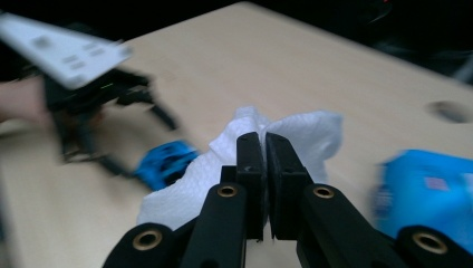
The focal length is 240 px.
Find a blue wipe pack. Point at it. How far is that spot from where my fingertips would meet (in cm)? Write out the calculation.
Where the fingertips would meet: at (255, 148), depth ≈ 11.2 cm
Blue wipe pack: at (164, 162), depth ≈ 27.3 cm
Forward = object depth − fingertip depth = 27.3 − 11.2 = 16.1 cm
Right of the fingertips ≈ -8.9 cm
Down from the fingertips ≈ 2.6 cm
Straight-line distance = √(forward² + right² + down²) = √(16.1² + (-8.9)² + 2.6²) = 18.6 cm
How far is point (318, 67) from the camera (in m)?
0.451
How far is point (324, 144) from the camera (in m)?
0.114
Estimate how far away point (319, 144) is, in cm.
11.4
